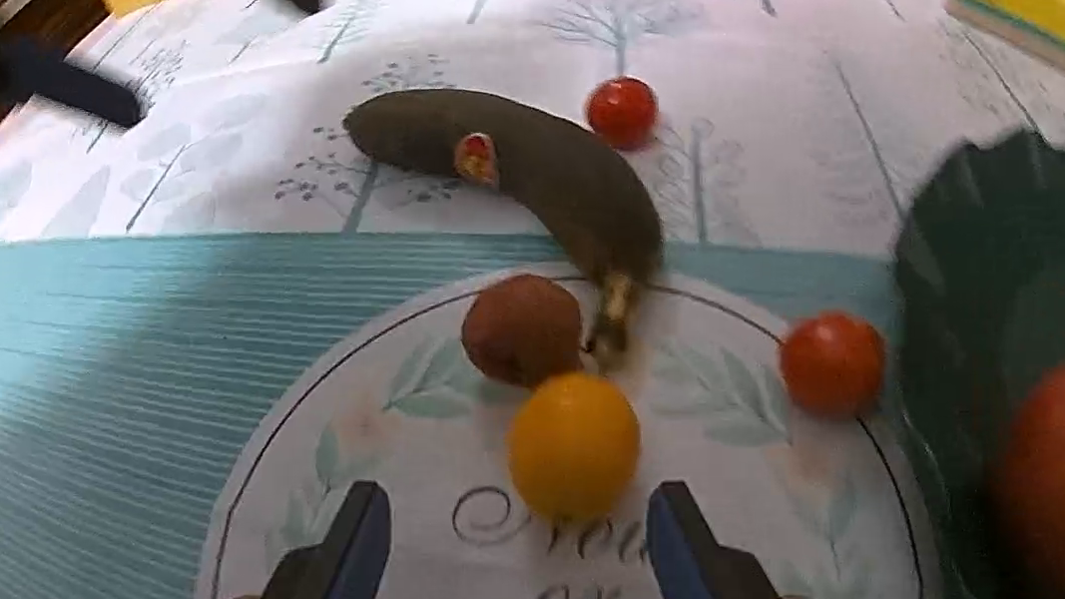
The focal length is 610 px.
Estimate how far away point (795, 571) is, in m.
0.134
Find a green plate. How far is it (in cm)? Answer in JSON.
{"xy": [1033, 255], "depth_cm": 16.8}
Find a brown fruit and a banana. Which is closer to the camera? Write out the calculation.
Brown fruit: at (523, 321), depth ≈ 15.8 cm
Banana: at (551, 164), depth ≈ 18.8 cm
Comparison: 15.8 < 18.8
Answer: brown fruit
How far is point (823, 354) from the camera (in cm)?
14.5
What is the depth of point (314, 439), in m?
0.174
